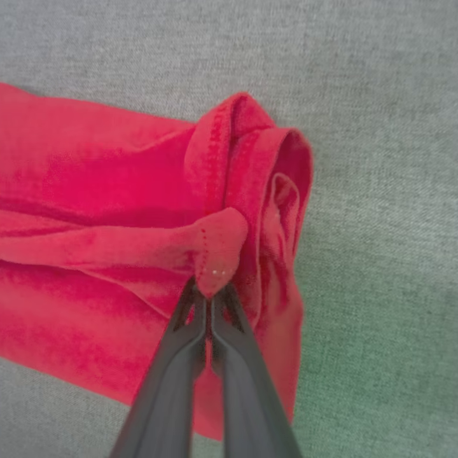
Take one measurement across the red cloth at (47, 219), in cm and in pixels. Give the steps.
Actual size ≈ 12.8 cm
Edge pixels: (38, 369), (56, 98)
Size in pixels = sqrt((56 - 38)^2 + (369 - 98)^2) = 272 px
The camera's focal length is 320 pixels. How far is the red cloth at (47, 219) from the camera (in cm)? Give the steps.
Distance from the camera = focal length * actual size / size in pixels = 320 * 12.8 / 272 = 15.1 cm
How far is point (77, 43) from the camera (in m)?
0.152
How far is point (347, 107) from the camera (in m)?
0.117
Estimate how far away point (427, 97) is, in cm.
11.1
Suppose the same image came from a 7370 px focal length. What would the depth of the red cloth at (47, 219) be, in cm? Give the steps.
Distance from the camera = focal length * actual size / size in pixels = 7370 * 12.8 / 272 = 346.8 cm
